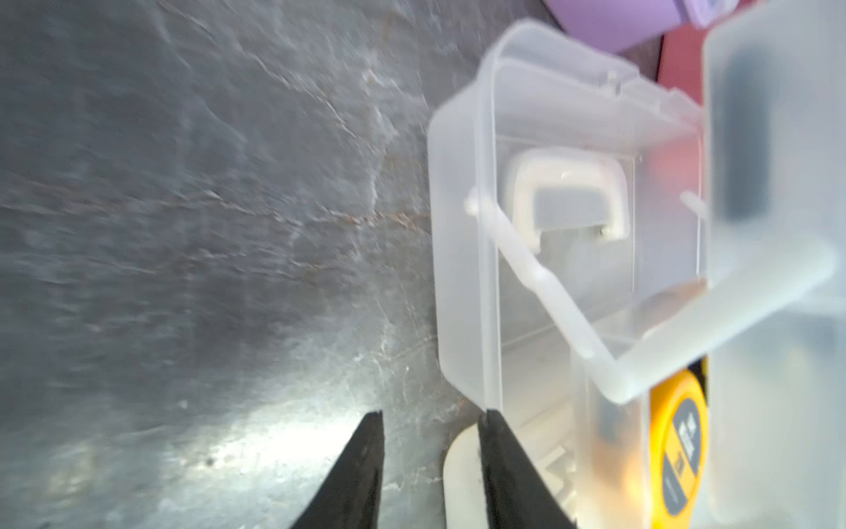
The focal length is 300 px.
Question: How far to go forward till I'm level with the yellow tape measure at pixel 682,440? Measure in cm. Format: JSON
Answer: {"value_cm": 0.6}

